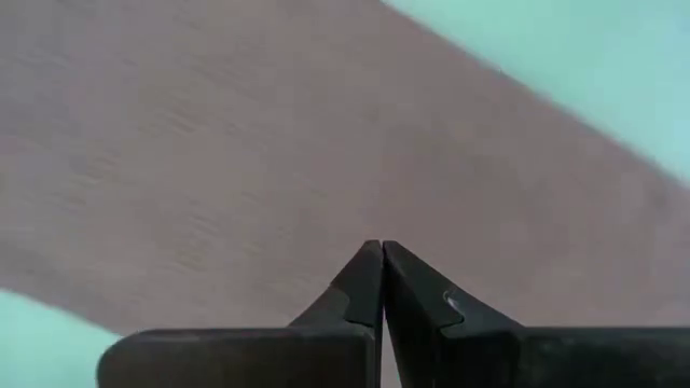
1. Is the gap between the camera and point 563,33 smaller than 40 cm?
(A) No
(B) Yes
B
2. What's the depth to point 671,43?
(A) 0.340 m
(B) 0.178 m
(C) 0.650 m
B
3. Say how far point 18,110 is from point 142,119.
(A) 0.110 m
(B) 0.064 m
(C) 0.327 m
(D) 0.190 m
B
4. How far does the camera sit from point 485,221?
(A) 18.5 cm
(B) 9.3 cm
A
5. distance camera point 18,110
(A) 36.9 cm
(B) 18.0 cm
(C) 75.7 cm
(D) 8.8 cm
B
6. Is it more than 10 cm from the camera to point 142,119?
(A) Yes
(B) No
A
